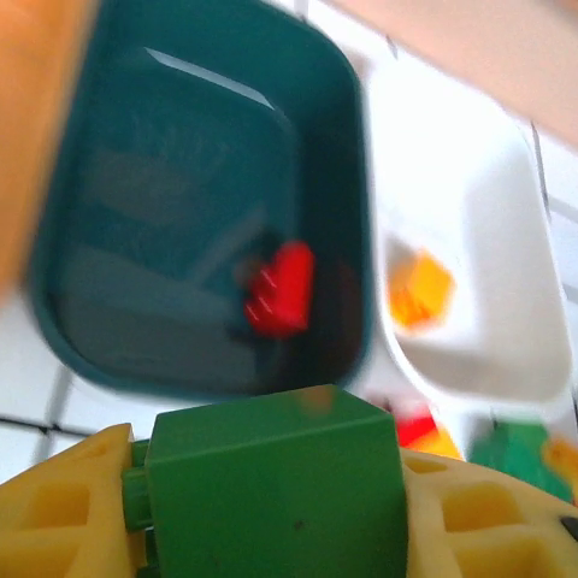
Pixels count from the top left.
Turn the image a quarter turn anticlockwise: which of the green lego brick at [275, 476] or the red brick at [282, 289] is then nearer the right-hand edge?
The green lego brick.
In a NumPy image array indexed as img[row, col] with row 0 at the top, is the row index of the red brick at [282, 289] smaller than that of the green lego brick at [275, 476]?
Yes.
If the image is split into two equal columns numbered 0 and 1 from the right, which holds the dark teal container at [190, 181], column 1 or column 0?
Column 1.
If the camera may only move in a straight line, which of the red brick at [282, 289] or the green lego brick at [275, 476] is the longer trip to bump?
The red brick.
